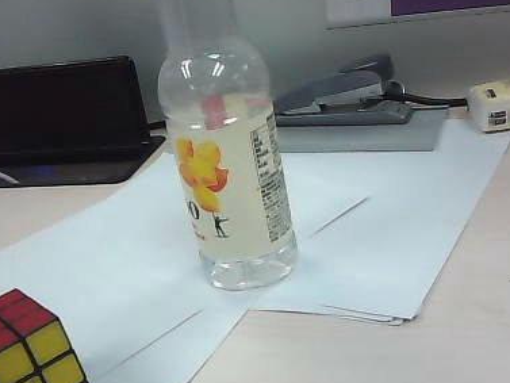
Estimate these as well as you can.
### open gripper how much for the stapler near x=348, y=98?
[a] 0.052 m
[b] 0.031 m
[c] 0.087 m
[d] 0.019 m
a

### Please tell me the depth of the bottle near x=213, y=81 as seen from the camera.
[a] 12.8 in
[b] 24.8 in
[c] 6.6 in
a

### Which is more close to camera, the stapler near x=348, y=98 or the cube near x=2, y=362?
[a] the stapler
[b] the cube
b

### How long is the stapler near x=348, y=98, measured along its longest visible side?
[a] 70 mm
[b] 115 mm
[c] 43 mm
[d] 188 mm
b

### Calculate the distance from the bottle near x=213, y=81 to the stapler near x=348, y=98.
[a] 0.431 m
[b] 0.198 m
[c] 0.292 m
c

